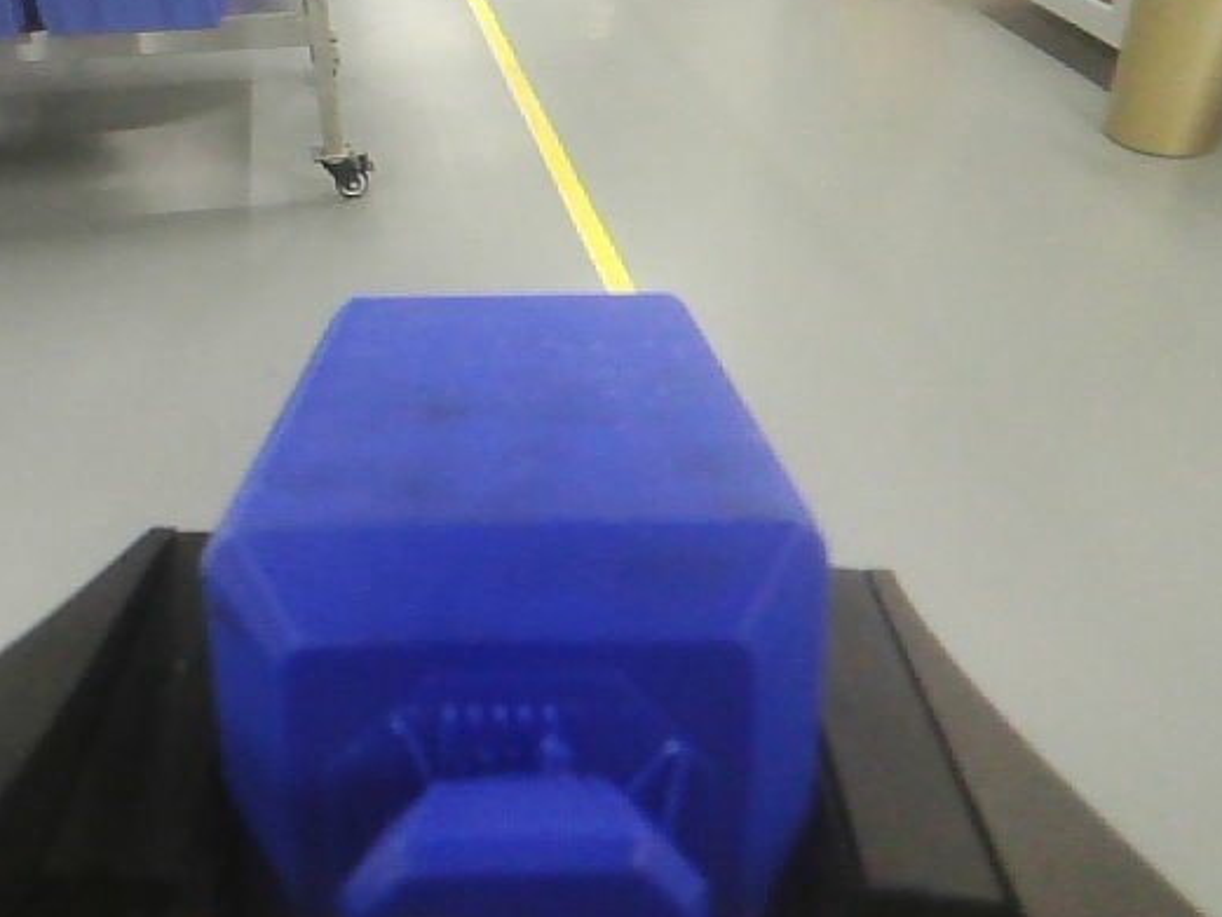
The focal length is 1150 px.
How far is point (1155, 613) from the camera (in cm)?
142.5
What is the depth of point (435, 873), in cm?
6.8
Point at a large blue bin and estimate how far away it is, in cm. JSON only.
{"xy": [517, 557], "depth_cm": 8.6}
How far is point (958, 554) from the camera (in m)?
1.51
